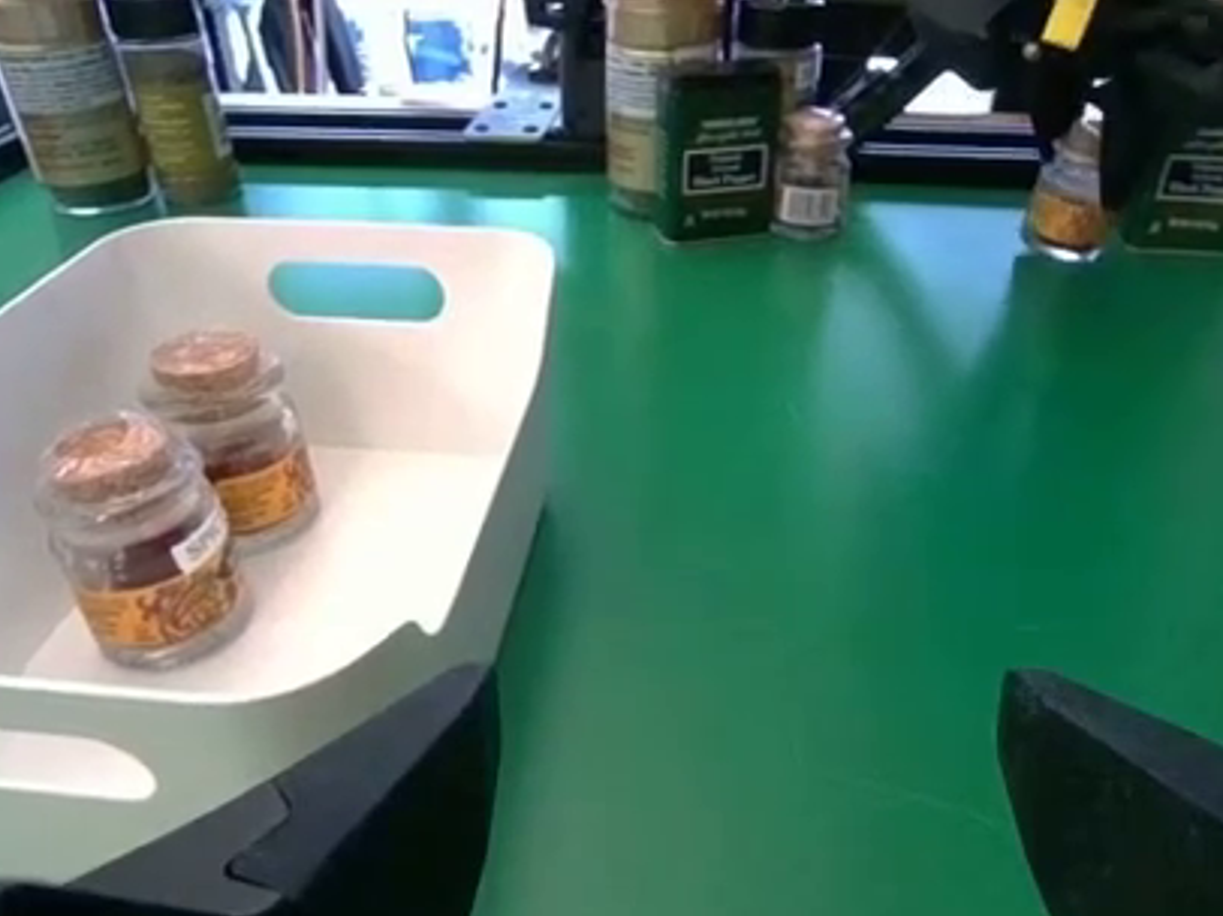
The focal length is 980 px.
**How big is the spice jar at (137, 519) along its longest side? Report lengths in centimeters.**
6.4 cm

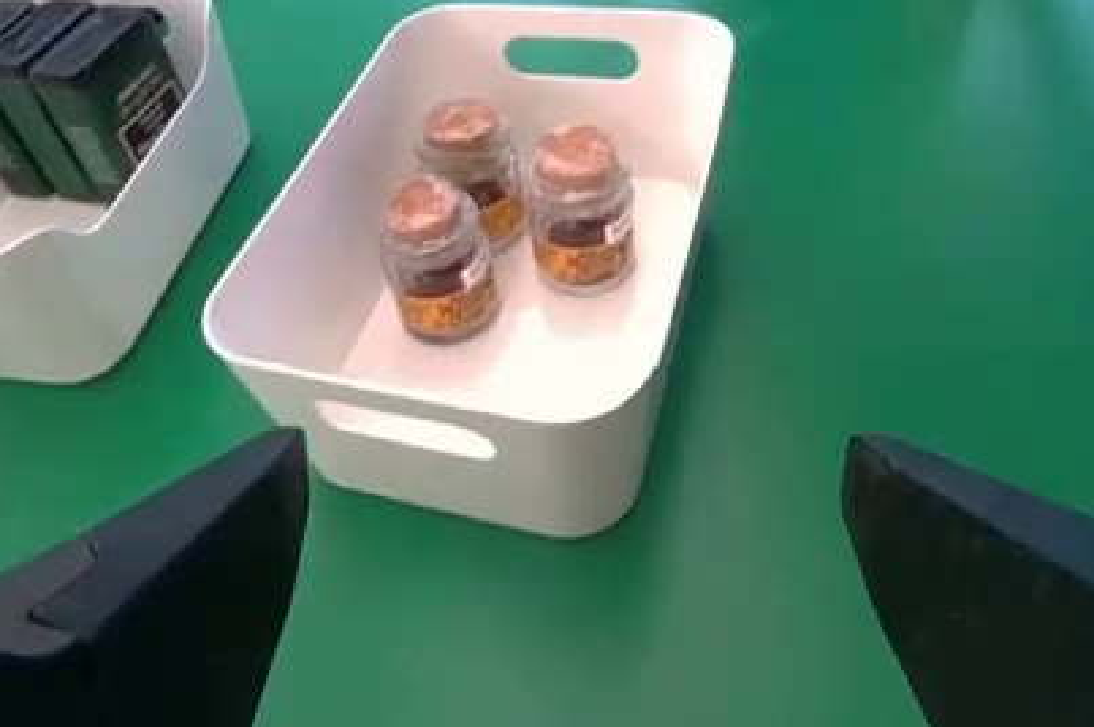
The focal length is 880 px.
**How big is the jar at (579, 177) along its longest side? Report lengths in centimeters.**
6.4 cm

